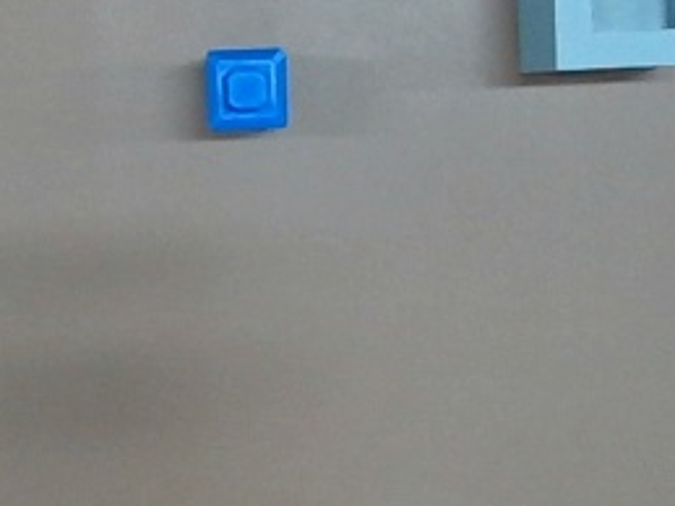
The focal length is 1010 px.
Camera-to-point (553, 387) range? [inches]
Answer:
26.8
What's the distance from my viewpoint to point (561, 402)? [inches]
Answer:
26.9
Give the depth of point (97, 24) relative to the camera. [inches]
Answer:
24.4
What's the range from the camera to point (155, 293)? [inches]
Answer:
25.5
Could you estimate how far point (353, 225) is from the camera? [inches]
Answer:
25.7
